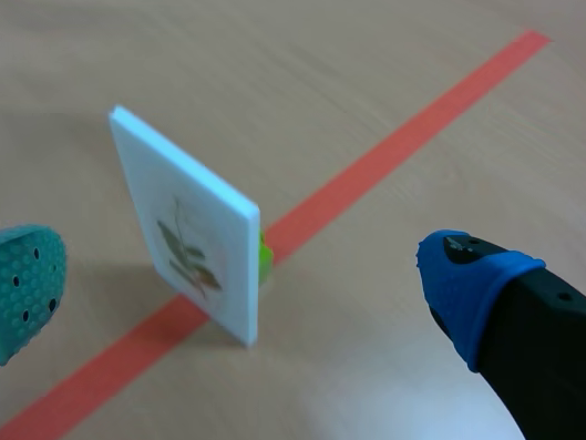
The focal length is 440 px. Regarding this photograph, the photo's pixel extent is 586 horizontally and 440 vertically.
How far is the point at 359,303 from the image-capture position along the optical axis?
21.6cm

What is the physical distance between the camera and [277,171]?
26.5cm

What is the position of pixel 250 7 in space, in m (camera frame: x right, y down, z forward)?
(-0.036, -0.181, 0.373)

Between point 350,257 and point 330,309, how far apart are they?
1.28 inches

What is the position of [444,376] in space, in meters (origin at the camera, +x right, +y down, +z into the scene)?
(0.070, 0.072, 0.197)

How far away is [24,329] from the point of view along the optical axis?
99 millimetres

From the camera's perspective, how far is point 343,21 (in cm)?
36.7

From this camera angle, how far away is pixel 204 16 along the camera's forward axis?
1.186 feet

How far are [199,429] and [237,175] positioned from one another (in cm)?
14.2

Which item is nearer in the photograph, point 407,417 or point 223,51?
point 407,417

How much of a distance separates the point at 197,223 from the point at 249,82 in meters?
0.20

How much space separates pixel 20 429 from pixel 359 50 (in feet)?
1.06

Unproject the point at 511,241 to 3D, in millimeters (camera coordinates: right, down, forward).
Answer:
(122, 12, 244)

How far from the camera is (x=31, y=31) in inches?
13.31

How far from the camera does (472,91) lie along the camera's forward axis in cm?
32.0

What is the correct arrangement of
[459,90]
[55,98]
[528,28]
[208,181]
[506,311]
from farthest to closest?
[528,28] → [459,90] → [55,98] → [208,181] → [506,311]

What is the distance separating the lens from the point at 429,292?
107 mm

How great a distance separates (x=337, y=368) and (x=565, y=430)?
13.3 cm

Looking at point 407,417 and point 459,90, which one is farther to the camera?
point 459,90

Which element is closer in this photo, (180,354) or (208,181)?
(208,181)

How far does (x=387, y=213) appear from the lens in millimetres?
250

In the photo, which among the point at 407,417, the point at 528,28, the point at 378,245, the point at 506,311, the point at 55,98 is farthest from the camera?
the point at 528,28

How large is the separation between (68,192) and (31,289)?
0.17 m
